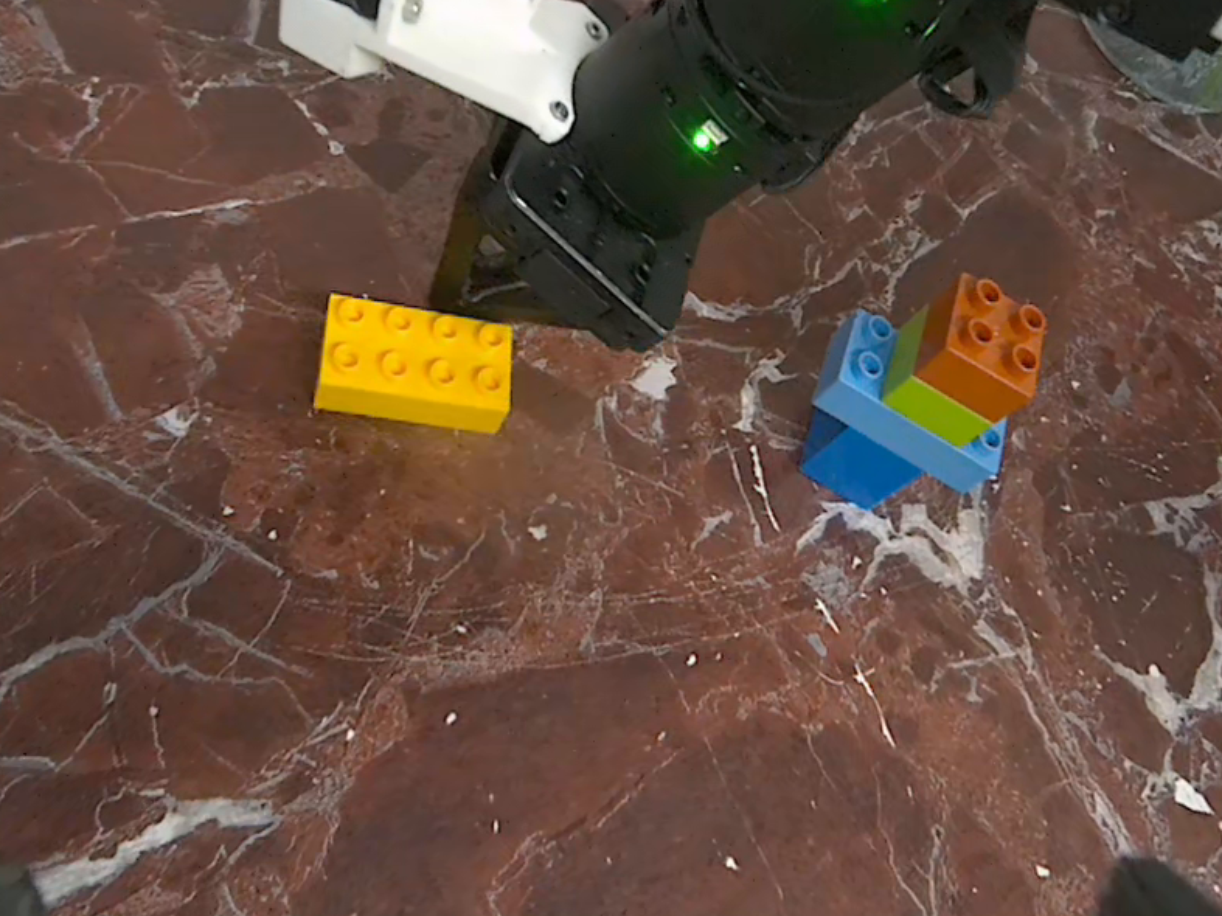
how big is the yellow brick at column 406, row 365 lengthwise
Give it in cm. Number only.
6.3
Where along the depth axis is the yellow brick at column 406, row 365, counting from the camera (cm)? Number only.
34.7
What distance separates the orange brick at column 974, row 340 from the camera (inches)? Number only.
12.9
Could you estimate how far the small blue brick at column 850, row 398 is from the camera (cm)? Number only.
36.2
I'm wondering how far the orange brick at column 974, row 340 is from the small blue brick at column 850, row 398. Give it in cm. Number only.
5.0
